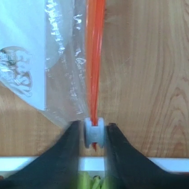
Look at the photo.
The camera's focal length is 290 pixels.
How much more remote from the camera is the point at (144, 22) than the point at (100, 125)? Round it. 0.15 meters
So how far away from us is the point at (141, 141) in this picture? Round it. 0.30 meters
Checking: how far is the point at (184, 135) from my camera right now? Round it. 0.30 meters
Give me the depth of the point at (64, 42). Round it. 0.15 meters
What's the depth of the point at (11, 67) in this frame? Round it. 0.15 meters
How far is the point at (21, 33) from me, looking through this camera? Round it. 0.15 meters
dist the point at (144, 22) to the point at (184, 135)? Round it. 0.12 meters
